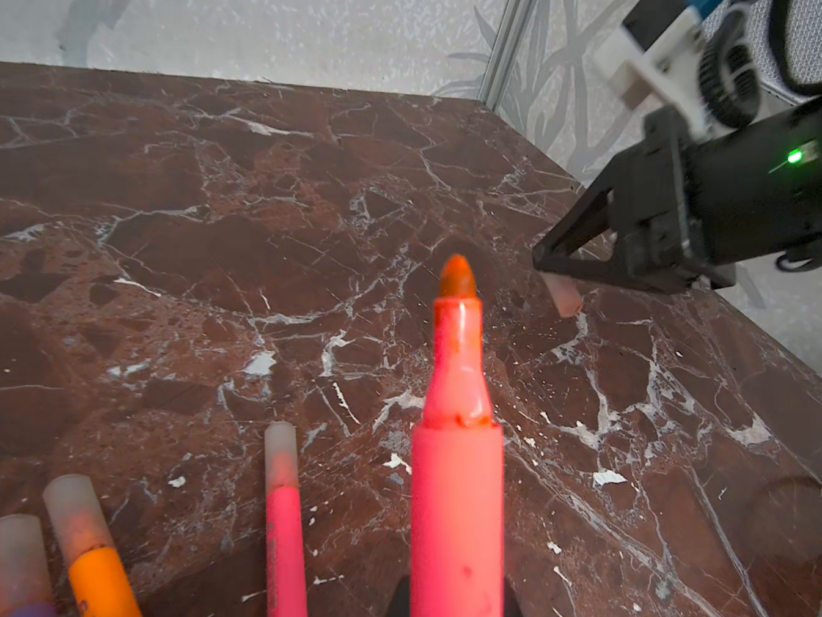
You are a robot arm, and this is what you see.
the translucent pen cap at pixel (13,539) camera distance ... 16 centimeters
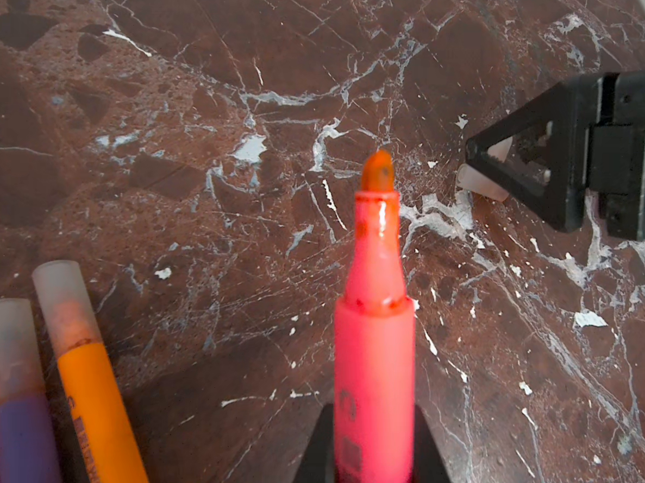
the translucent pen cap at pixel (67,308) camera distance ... 15 centimeters
